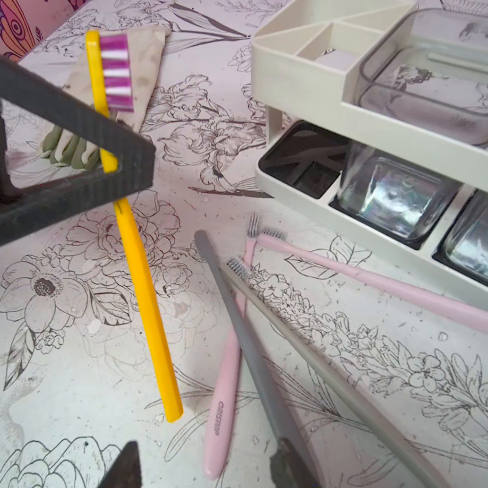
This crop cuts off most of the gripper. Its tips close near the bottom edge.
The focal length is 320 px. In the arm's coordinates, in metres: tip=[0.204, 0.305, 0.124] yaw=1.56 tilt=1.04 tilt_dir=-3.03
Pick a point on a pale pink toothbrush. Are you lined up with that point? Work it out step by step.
Pale pink toothbrush: pixel (218, 432)
Going straight down, the gripper lands at: (244, 477)
Error right in the image ≈ -0.013 m
Error up in the image ≈ 0.022 m
Image right, in the arm's axes = (cos(yaw), sin(yaw)) = (cos(1.56), sin(1.56)) = (0.011, 1.000)
Image up, in the arm's axes = (-sin(yaw), cos(yaw)) = (-1.000, 0.011)
Move = error right × image right + error up × image up = -0.013 × (0.011, 1.000) + 0.022 × (-1.000, 0.011) = (-0.022, -0.013) m
New position = tip + move = (0.204, 0.305) + (-0.022, -0.013) = (0.182, 0.292) m
Distance to move = √((-0.022)² + (-0.013)²) = 0.026 m
Lined up (within 0.02 m)? 0.026 ≥ 0.02, so no
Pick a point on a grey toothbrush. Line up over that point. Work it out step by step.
Grey toothbrush: pixel (234, 270)
Going straight down, the gripper lands at: (244, 477)
Error right in the image ≈ 0.000 m
Error up in the image ≈ 0.133 m
Image right, in the arm's axes = (cos(yaw), sin(yaw)) = (cos(1.56), sin(1.56)) = (0.011, 1.000)
Image up, in the arm's axes = (-sin(yaw), cos(yaw)) = (-1.000, 0.011)
Move = error right × image right + error up × image up = 0.000 × (0.011, 1.000) + 0.133 × (-1.000, 0.011) = (-0.133, 0.001) m
New position = tip + move = (0.204, 0.305) + (-0.133, 0.001) = (0.071, 0.306) m
Distance to move = √((-0.133)² + 0.001²) = 0.133 m
Lined up before the move (within 0.02 m)? 0.133 ≥ 0.02, so no
